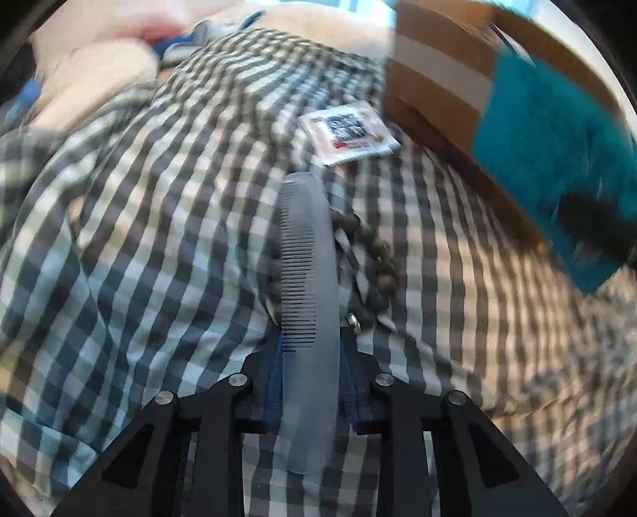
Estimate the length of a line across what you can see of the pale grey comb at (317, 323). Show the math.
Real size ≈ 2.5 cm
Edge pixels: (281, 323), (338, 323)
Size in pixels = 338 - 281 = 57 px
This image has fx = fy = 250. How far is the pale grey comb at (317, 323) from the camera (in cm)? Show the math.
Depth = focal length · real size / size in pixels = 250 · 2.5 / 57 = 11.0 cm
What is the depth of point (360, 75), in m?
0.23
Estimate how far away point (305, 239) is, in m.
0.12
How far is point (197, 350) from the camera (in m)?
0.10
